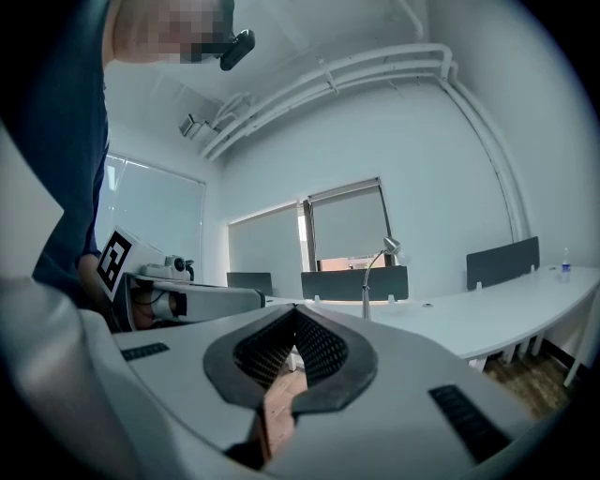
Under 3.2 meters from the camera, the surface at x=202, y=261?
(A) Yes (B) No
A
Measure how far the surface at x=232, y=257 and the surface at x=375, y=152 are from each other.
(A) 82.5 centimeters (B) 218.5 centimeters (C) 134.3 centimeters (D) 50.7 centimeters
B
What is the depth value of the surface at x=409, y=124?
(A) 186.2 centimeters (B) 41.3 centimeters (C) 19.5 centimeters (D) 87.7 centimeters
D
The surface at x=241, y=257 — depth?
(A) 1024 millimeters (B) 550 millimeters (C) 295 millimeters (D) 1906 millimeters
D
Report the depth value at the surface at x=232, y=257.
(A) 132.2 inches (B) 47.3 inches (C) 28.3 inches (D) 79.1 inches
D
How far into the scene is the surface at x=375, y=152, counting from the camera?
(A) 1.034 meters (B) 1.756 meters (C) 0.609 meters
A
